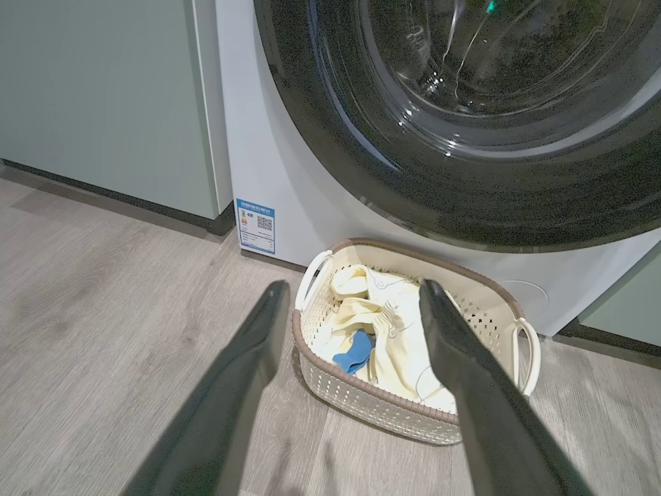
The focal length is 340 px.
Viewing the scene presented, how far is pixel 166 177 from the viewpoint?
57.6cm

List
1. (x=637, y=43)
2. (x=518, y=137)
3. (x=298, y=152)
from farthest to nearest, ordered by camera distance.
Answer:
1. (x=298, y=152)
2. (x=518, y=137)
3. (x=637, y=43)

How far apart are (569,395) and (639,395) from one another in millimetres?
146

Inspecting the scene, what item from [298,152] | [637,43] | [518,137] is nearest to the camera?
[637,43]

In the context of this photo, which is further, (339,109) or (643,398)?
(643,398)

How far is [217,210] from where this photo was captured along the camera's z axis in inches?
24.03

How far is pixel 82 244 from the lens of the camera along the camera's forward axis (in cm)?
67.4

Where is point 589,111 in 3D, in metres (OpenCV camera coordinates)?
(0.277, -0.146, 0.332)

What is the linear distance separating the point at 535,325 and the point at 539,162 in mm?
343

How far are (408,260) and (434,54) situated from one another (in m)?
0.284

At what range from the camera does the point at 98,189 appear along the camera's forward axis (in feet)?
2.412

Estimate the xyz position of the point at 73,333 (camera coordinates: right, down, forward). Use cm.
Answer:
(-40.2, 13.4, 54.5)

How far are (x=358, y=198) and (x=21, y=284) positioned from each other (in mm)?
607

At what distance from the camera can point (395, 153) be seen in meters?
0.403

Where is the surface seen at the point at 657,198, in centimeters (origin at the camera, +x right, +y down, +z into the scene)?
(32.9, -5.0, 30.5)

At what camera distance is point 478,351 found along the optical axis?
0.073 m

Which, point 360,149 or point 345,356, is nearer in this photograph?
point 360,149

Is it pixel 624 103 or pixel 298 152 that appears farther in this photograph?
pixel 298 152

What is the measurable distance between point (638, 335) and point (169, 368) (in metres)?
0.745

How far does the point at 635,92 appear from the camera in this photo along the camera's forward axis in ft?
0.995

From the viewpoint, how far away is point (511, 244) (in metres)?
0.385

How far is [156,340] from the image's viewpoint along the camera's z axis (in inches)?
21.50

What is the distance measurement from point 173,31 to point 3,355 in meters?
0.525
